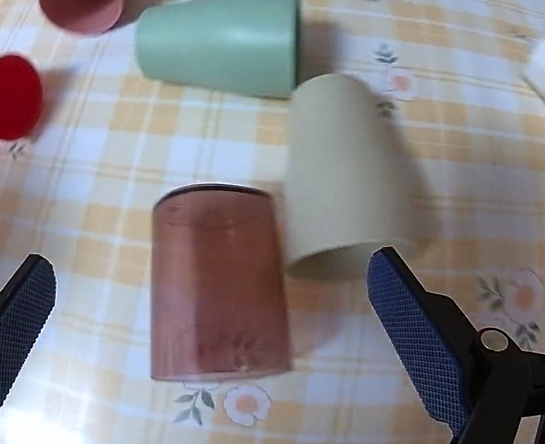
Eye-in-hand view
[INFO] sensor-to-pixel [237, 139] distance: 266 millimeters.
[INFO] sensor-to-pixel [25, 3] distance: 307 millimeters.
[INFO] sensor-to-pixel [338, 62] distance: 287 millimeters.
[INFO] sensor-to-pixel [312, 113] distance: 216 millimeters.
